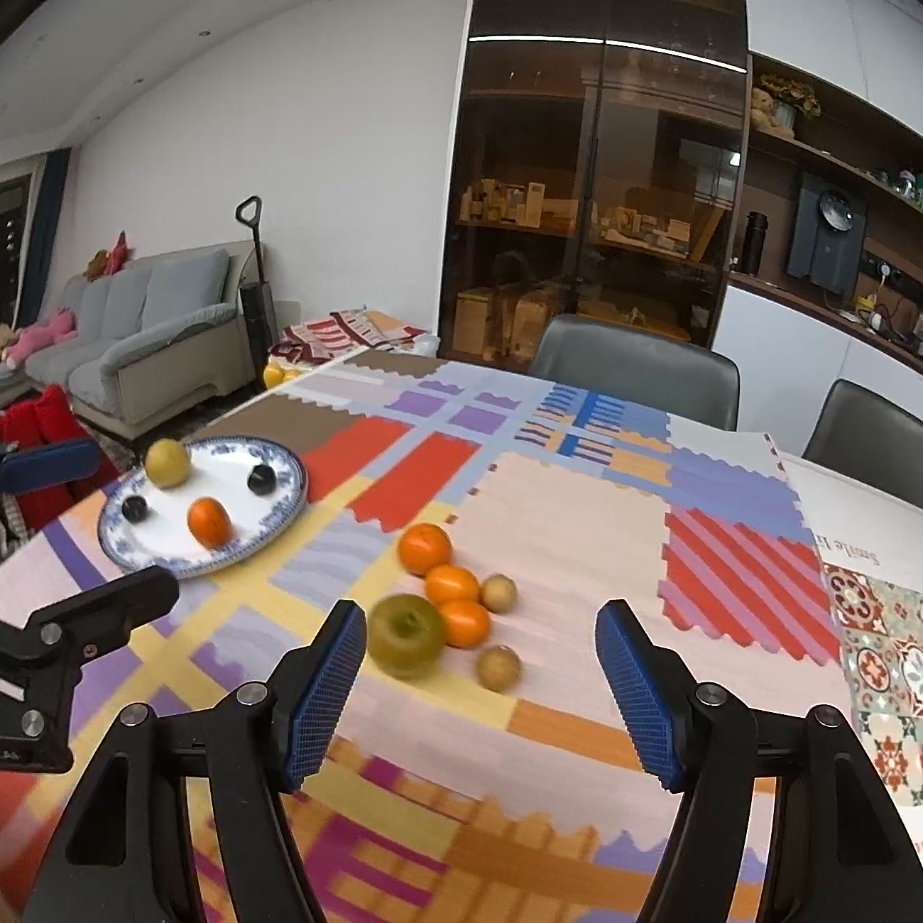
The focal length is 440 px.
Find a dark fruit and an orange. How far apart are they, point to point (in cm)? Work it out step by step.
Dark fruit: at (263, 478), depth ≈ 36.7 cm
Orange: at (424, 546), depth ≈ 30.8 cm
Difference in the image plane ≈ 16.8 cm
Depth difference = 36.7 - 30.8 = 5.9 cm
Straight-line distance = √(difference in the image plane² + depth difference²) = √(16.8² + 5.9²) = 17.8 cm
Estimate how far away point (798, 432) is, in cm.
99.5
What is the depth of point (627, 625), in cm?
10.2
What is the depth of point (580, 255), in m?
1.11
